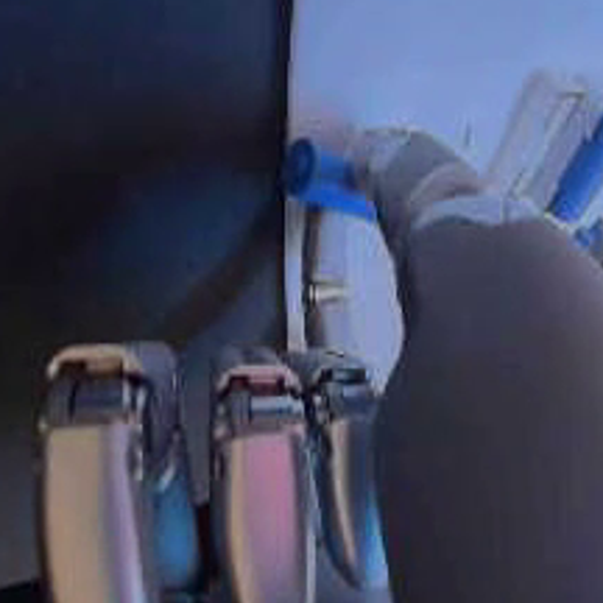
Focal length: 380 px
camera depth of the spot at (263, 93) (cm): 10.5
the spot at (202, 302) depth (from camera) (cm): 15.4
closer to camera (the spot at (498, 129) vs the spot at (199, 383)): spot at (498, 129)
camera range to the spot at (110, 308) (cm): 13.5
